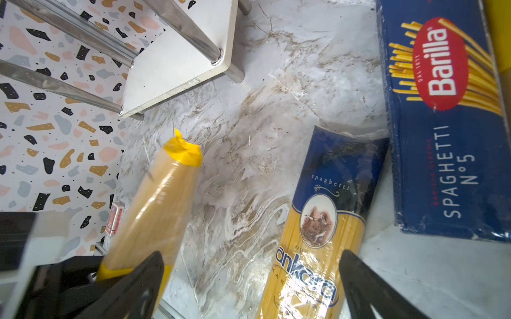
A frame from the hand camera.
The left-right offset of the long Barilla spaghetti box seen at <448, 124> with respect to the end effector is 6.3 inches right.
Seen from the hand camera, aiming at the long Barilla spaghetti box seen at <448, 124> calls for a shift up.
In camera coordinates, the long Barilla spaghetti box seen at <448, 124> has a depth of 5.7 inches.
